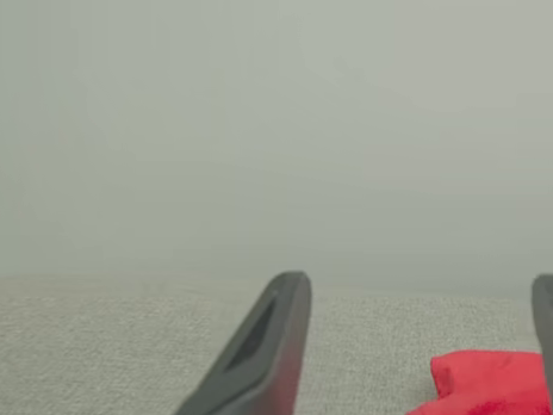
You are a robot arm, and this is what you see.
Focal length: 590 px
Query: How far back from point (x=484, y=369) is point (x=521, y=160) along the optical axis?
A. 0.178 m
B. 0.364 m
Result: B. 0.364 m
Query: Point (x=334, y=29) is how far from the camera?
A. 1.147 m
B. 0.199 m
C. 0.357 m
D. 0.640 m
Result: D. 0.640 m
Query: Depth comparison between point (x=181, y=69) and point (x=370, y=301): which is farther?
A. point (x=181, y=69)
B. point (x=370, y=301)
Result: A. point (x=181, y=69)
